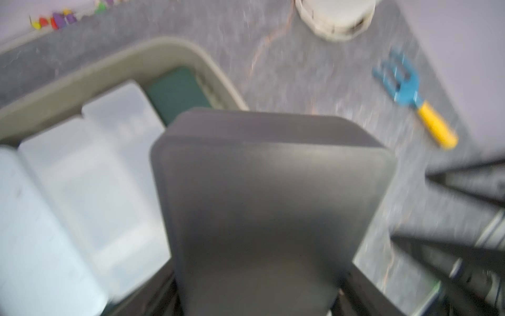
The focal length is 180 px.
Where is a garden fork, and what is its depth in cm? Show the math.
Pixel: (402, 90)
Opposite edges: (385, 60), (454, 146)
Apparent size = √((454 − 385)² + (146 − 60)²) = 110 px
Real size ≈ 22.3 cm
Depth = focal length × real size ÷ apparent size = 180 × 22.3 ÷ 110 = 36.5 cm
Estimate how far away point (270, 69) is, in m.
0.317
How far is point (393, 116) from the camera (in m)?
0.360
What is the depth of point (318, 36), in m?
0.340
